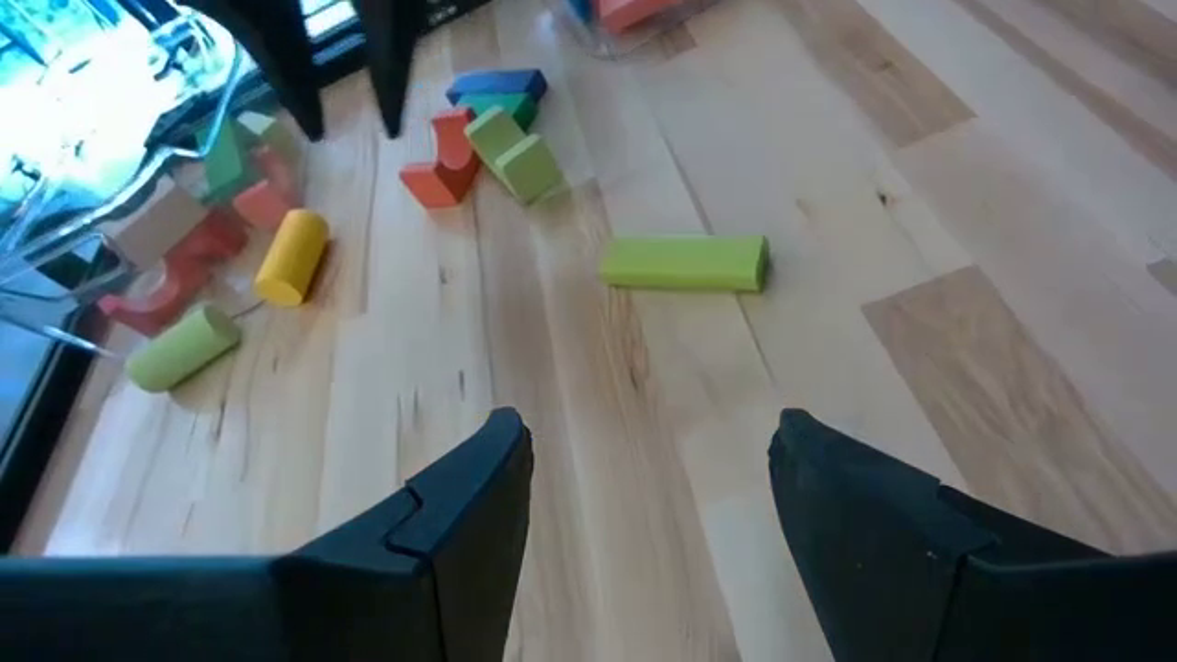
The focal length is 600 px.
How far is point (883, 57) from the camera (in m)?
0.311
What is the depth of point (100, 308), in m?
0.446
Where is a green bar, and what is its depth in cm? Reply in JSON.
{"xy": [683, 263], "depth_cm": 26.8}
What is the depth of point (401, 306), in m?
0.345
